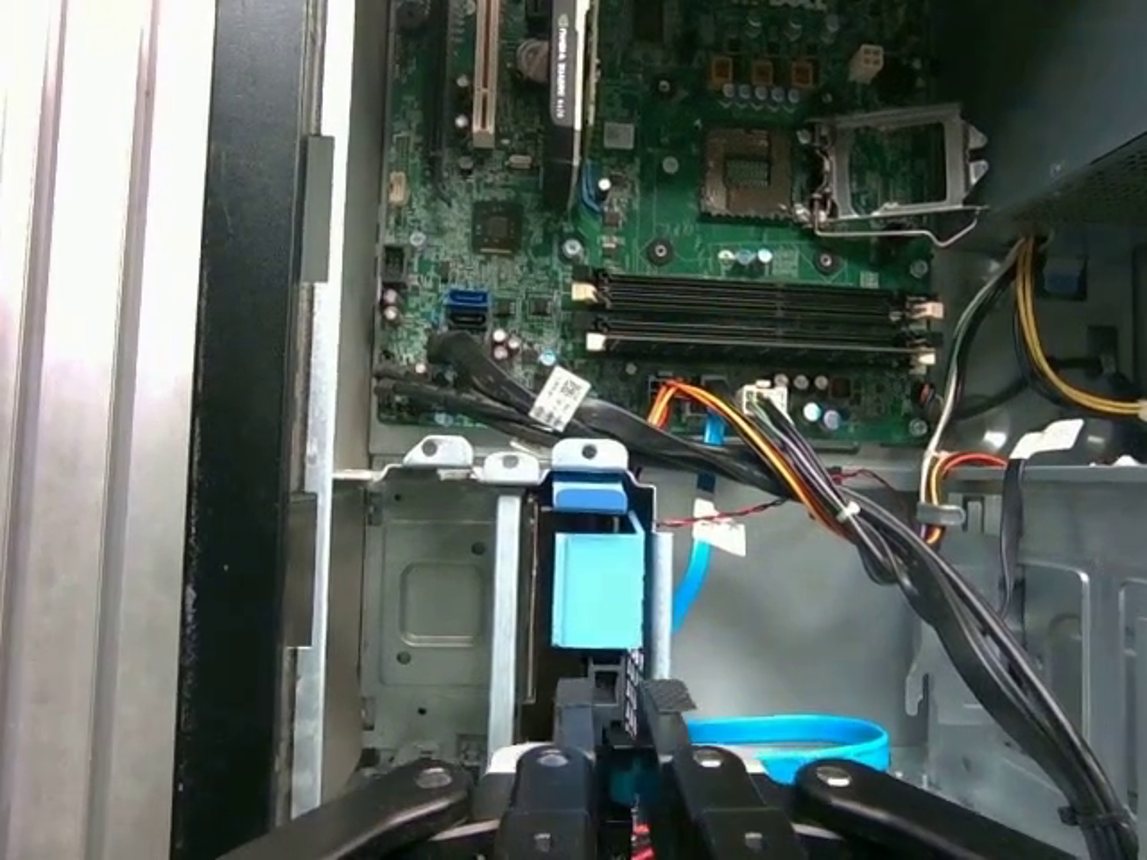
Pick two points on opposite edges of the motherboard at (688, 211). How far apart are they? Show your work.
Physical size ≈ 24.1 cm
Endpoints: (382, 195), (935, 224)
Apparent size = sqrt((935 - 382)^2 + (224 - 195)^2) = 554 px
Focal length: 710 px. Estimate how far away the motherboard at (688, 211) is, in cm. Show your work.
Distance = focal length * physical size / apparent size = 710 * 24.1 / 554 = 30.9 cm
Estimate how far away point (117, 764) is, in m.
0.305
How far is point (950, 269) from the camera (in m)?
0.334
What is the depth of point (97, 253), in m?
0.315
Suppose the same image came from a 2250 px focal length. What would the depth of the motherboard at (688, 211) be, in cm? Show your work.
Distance = focal length * physical size / apparent size = 2250 * 24.1 / 554 = 97.9 cm
